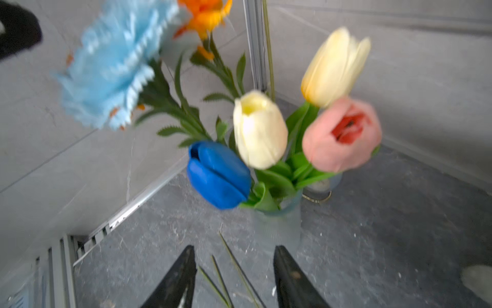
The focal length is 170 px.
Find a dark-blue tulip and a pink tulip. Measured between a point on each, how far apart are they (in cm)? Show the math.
Dark-blue tulip: at (217, 176), depth ≈ 8.8 cm
Pink tulip: at (342, 135), depth ≈ 8.0 cm
Offset across the image ≈ 6.2 cm
Depth offset = 8.8 - 8.0 = 0.8 cm
Straight-line distance = √(offset across the image² + depth offset²) = √(6.2² + 0.8²) = 6.3 cm
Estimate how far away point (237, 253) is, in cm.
34.3
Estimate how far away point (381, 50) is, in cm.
33.0
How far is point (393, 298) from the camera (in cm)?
26.4
